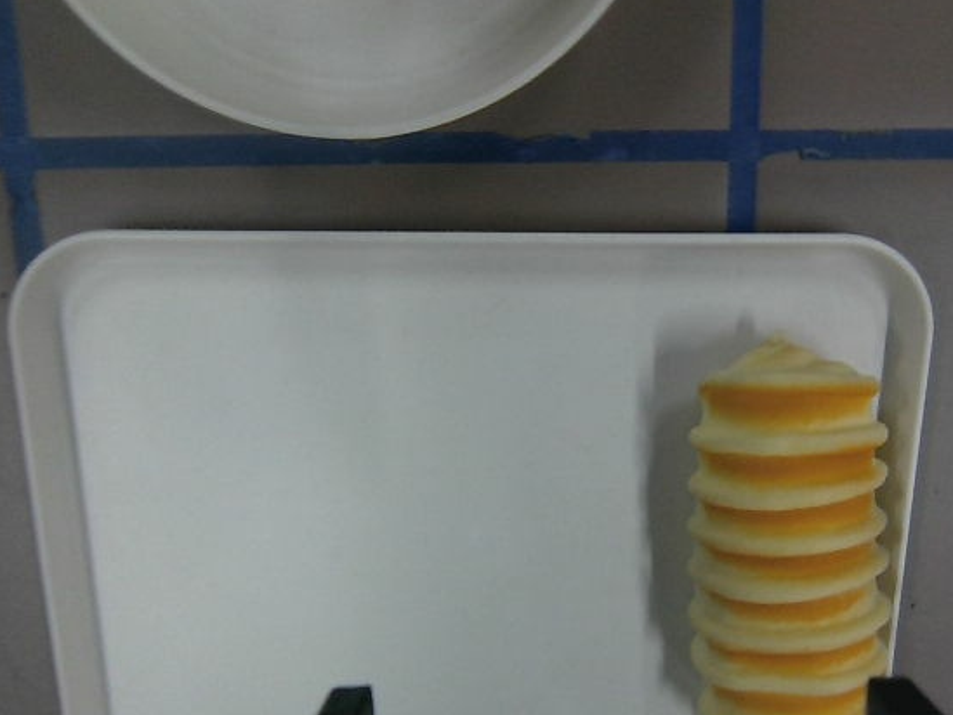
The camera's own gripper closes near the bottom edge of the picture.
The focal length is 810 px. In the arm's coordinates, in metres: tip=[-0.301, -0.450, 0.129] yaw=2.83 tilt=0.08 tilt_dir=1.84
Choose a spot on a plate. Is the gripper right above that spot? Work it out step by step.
Plate: at (322, 63)
Where the gripper would land: (573, 503)
Error right in the picture ≈ -0.076 m
Error up in the picture ≈ 0.150 m
Picture right, in the arm's axes = (cos(yaw), sin(yaw)) = (cos(2.83), sin(2.83)) = (-0.952, 0.307)
Picture up, in the arm's axes = (-sin(yaw), cos(yaw)) = (-0.307, -0.952)
Move = error right × picture right + error up × picture up = -0.076 × (-0.952, 0.307) + 0.150 × (-0.307, -0.952) = (0.026, -0.166) m
New position = tip + move = (-0.301, -0.450) + (0.026, -0.166) = (-0.275, -0.616) m
Length of the move = √(0.026² + (-0.166)²) = 0.168 m
Lined up (within 0.02 m)? 0.168 ≥ 0.02, so no
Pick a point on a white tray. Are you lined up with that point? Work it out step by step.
White tray: at (387, 460)
Where the gripper would land: (573, 503)
Error right in the picture ≈ -0.066 m
Error up in the picture ≈ 0.019 m
Picture right, in the arm's axes = (cos(yaw), sin(yaw)) = (cos(2.83), sin(2.83)) = (-0.952, 0.307)
Picture up, in the arm's axes = (-sin(yaw), cos(yaw)) = (-0.307, -0.952)
Move = error right × picture right + error up × picture up = -0.066 × (-0.952, 0.307) + 0.019 × (-0.307, -0.952) = (0.057, -0.038) m
New position = tip + move = (-0.301, -0.450) + (0.057, -0.038) = (-0.244, -0.488) m
Length of the move = √(0.057² + (-0.038)²) = 0.069 m
Lined up (within 0.02 m)? 0.069 ≥ 0.02, so no
